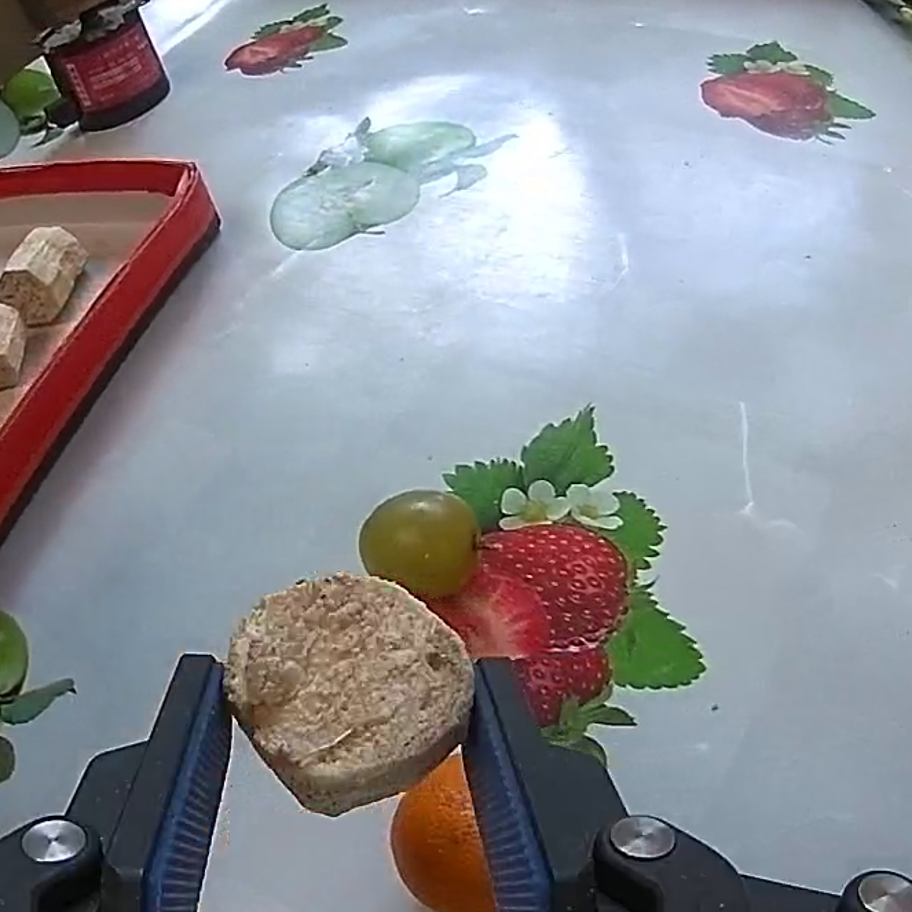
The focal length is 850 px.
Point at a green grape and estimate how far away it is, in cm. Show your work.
Position in the image: (418, 541)
Opposite edges: (369, 513), (474, 564)
Apparent size = √((474 − 369)² + (564 − 513)²) = 117 px
Actual size ≈ 2.7 cm
Depth = focal length × actual size ÷ apparent size = 850 × 2.7 ÷ 117 = 19.6 cm
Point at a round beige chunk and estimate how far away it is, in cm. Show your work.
Position in the image: (350, 709)
Opposite edges: (261, 758), (433, 611)
Apparent size = √((433 − 261)² + (758 − 611)²) = 226 px
Actual size ≈ 3.1 cm
Depth = focal length × actual size ÷ apparent size = 850 × 3.1 ÷ 226 = 11.7 cm
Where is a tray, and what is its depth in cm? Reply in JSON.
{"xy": [99, 341], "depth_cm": 26.9}
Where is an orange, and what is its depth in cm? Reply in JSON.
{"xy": [446, 846], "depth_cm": 13.8}
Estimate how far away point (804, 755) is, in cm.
15.2
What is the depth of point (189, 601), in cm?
21.8
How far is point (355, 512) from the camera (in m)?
0.222
